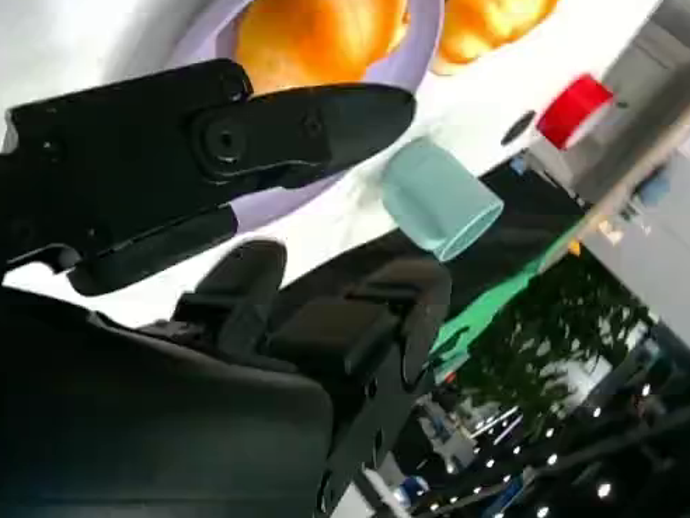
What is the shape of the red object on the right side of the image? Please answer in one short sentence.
It is roughly cylindrical.
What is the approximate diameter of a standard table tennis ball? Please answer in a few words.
About 40 millimetres.
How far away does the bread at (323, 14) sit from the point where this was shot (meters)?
approximately 0.232 metres
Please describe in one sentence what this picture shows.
A tilted view past black gripper parts shows a white surface holding a pale blue-green cup, a red cylindrical object and a lavender container with golden-orange items, with green foliage and small bright lights in the background.
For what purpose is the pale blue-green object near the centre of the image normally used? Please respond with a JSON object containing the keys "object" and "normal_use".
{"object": "cup", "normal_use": "holding beverages for drinking"}
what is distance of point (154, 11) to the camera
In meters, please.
approximately 0.216 metres
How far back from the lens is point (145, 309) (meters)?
approximately 0.403 metres
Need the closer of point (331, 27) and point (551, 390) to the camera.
point (331, 27)
